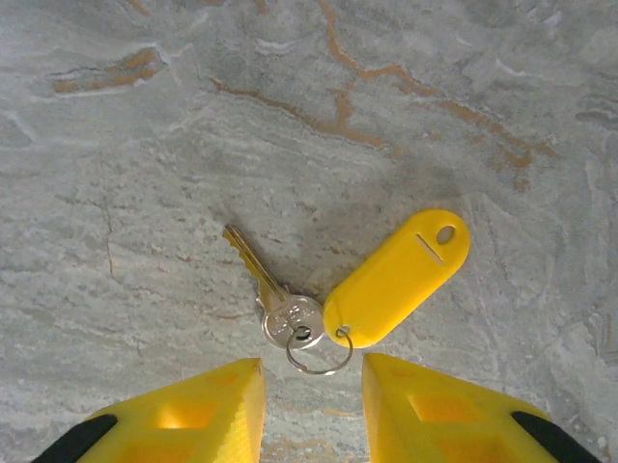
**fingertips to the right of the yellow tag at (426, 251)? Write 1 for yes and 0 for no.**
0

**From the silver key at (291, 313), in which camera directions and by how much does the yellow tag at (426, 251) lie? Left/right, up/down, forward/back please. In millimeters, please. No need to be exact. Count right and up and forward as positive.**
[+37, +18, -5]

